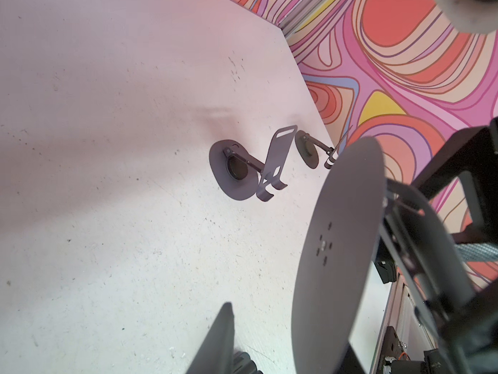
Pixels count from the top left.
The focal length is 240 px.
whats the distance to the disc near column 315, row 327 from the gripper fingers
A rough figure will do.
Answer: 24 mm.
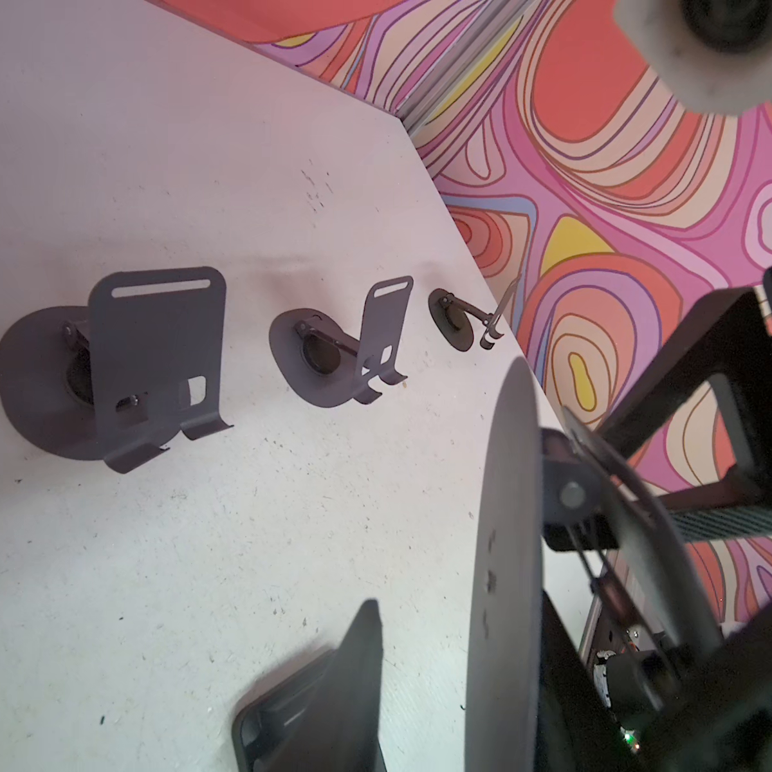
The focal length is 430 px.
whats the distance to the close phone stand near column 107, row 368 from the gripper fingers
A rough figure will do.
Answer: 168 mm.
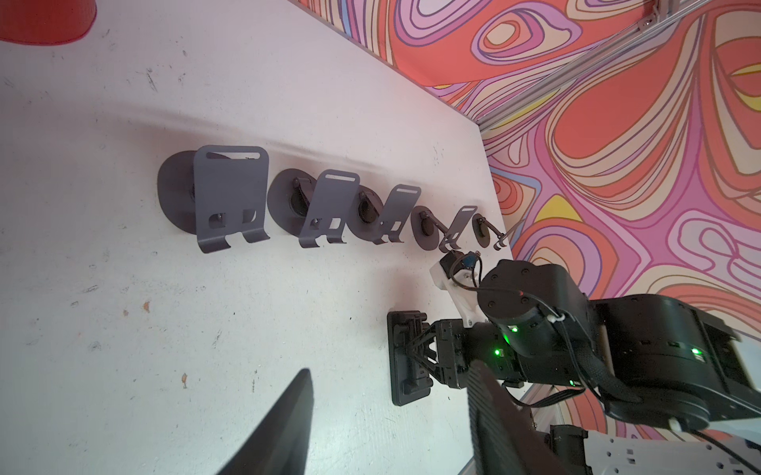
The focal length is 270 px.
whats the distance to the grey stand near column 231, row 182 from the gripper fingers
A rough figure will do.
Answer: 202 mm.
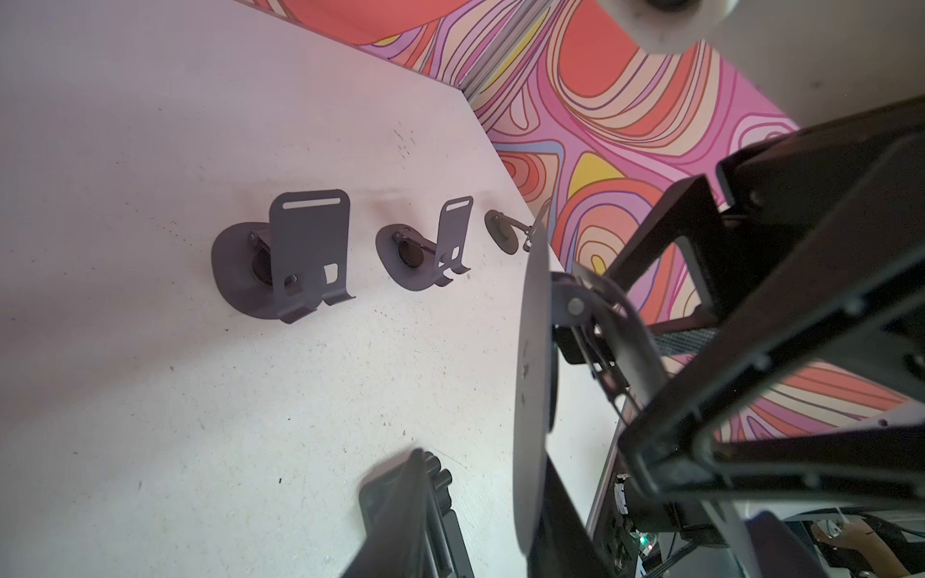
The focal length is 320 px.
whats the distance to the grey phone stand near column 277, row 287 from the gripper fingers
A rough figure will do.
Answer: 181 mm.
